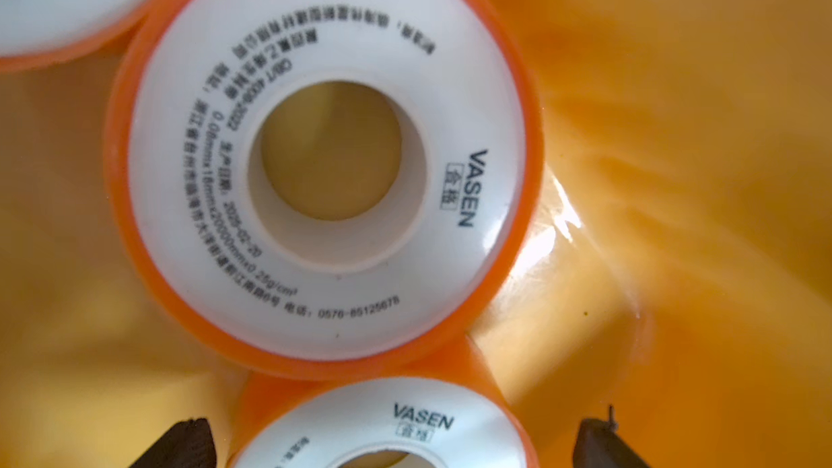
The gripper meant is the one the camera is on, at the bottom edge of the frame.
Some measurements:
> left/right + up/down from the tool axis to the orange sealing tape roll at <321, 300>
0.011 meters left, 0.037 meters up
